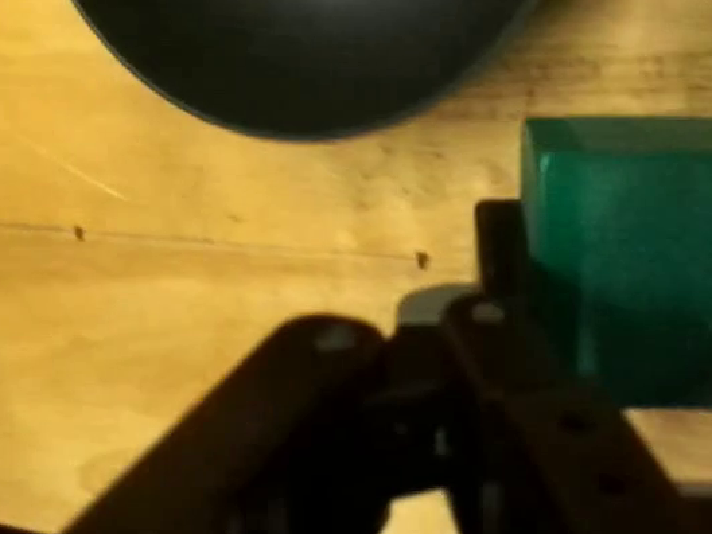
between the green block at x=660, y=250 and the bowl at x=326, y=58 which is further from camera bowl
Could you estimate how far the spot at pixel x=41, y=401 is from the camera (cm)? 46.3
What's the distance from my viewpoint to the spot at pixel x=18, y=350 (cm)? 46.2
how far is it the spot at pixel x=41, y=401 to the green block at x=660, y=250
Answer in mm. 378
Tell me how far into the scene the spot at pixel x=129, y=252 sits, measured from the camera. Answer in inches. 16.3
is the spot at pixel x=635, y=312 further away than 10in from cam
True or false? False.
